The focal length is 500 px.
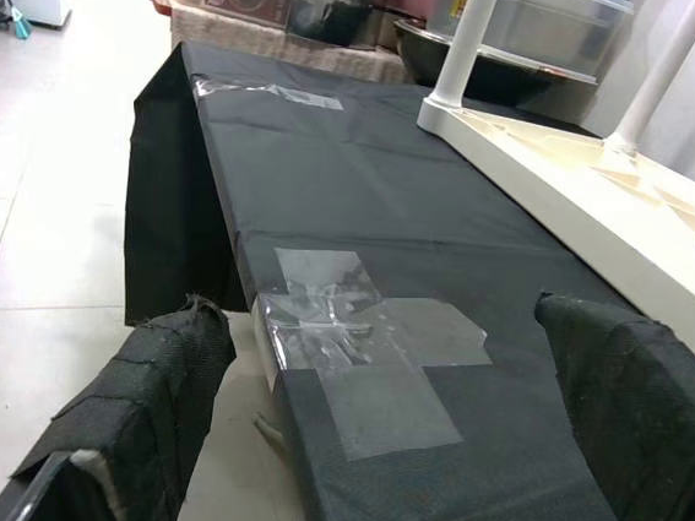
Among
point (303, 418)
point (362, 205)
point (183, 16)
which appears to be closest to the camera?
point (303, 418)

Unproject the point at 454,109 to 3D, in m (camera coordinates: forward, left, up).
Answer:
(0.653, -0.138, 0.196)

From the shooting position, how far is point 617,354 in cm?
7.8

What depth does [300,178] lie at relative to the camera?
1.366 ft

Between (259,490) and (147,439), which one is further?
(259,490)

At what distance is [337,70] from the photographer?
117.0cm

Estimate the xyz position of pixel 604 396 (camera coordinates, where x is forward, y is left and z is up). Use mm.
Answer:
(80, -42, -22)

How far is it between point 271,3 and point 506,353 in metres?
1.03

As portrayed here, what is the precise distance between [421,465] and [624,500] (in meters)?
0.13

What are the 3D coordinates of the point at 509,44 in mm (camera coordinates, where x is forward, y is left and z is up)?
(912, -294, 392)

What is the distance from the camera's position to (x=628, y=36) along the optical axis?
974 millimetres

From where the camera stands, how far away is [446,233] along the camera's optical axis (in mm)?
401

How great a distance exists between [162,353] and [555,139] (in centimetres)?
70.9

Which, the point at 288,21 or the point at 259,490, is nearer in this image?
the point at 259,490

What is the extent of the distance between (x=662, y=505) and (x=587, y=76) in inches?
42.49

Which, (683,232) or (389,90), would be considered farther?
(389,90)

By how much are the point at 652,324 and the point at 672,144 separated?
1.00 metres

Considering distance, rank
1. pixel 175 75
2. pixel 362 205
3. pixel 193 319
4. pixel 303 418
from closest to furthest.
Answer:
pixel 193 319, pixel 303 418, pixel 362 205, pixel 175 75

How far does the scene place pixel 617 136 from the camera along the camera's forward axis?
733 millimetres

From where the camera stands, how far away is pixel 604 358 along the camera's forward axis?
0.08 meters

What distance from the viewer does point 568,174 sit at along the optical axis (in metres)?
0.57

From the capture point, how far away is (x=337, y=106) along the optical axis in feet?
2.10

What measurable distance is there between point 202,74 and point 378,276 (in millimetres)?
420
